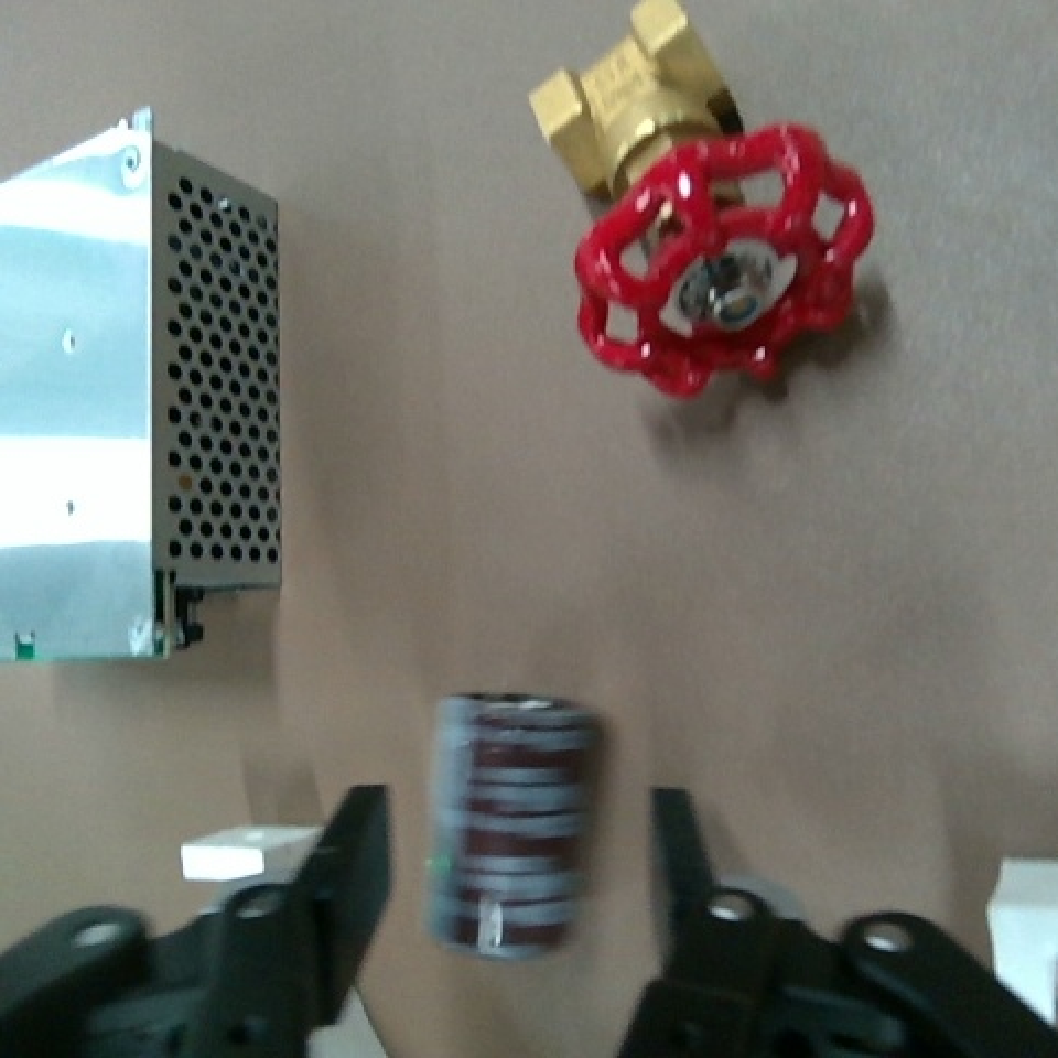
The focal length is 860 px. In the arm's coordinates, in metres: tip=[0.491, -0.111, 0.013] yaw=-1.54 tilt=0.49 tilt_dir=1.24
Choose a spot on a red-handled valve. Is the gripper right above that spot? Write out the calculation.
Red-handled valve: pixel (719, 250)
Spot straight below the gripper: (515, 861)
Gap right in the picture ≈ 0.051 m
Gap up in the picture ≈ 0.101 m
Picture right, in the arm's axes = (cos(yaw), sin(yaw)) = (cos(-1.54), sin(-1.54)) = (0.031, -1.000)
Picture up, in the arm's axes = (-sin(yaw), cos(yaw)) = (1.000, 0.031)
Move = gap right × picture right + gap up × picture up = 0.051 × (0.031, -1.000) + 0.101 × (1.000, 0.031) = (0.103, -0.048) m
Target = tip + move = (0.491, -0.111) + (0.103, -0.048) = (0.594, -0.159) m
Distance to move = √(0.103² + (-0.048)²) = 0.114 m
Lined up (within 0.02 m)? 0.114 ≥ 0.02, so no
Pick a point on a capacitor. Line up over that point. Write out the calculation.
Capacitor: pixel (512, 821)
Spot straight below the gripper: (515, 861)
Gap right in the picture ≈ -0.001 m
Gap up in the picture ≈ 0.008 m
Picture right, in the arm's axes = (cos(yaw), sin(yaw)) = (cos(-1.54), sin(-1.54)) = (0.031, -1.000)
Picture up, in the arm's axes = (-sin(yaw), cos(yaw)) = (1.000, 0.031)
Move = gap right × picture right + gap up × picture up = -0.001 × (0.031, -1.000) + 0.008 × (1.000, 0.031) = (0.008, 0.001) m
Target = tip + move = (0.491, -0.111) + (0.008, 0.001) = (0.499, -0.110) m
Distance to move = √(0.008² + 0.001²) = 0.008 m
Lined up before the move (within 0.02 m)? 0.008 < 0.02, so yes
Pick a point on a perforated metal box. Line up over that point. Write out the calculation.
Perforated metal box: pixel (100, 397)
Spot straight below the gripper: (515, 861)
Gap right in the picture ≈ -0.104 m
Gap up in the picture ≈ 0.100 m
Picture right, in the arm's axes = (cos(yaw), sin(yaw)) = (cos(-1.54), sin(-1.54)) = (0.031, -1.000)
Picture up, in the arm's axes = (-sin(yaw), cos(yaw)) = (1.000, 0.031)
Move = gap right × picture right + gap up × picture up = -0.104 × (0.031, -1.000) + 0.100 × (1.000, 0.031) = (0.097, 0.107) m
Target = tip + move = (0.491, -0.111) + (0.097, 0.107) = (0.588, -0.004) m
Distance to move = √(0.097² + 0.107²) = 0.144 m
Lined up before the move (within 0.02 m)? 0.144 ≥ 0.02, so no
